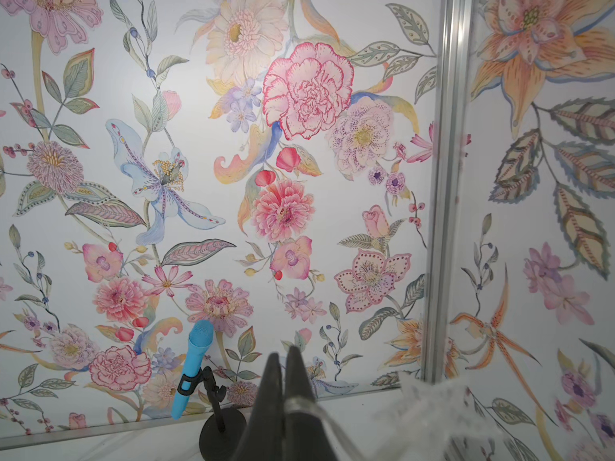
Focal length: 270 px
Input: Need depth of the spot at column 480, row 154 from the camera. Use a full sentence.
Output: The depth of the spot at column 480, row 154 is 469 mm.
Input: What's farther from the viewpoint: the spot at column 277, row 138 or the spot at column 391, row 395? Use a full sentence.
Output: Checking the spot at column 277, row 138 against the spot at column 391, row 395, the farther from the camera turns out to be the spot at column 391, row 395.
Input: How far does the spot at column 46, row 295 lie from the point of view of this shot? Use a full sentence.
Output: The photo places the spot at column 46, row 295 at a depth of 531 mm.
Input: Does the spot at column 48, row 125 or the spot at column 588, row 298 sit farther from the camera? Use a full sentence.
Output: Measured from the camera, the farther of the spot at column 48, row 125 and the spot at column 588, row 298 is the spot at column 48, row 125.
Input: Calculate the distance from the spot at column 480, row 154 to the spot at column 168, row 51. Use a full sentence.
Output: The spot at column 480, row 154 and the spot at column 168, row 51 sit about 544 mm from each other.
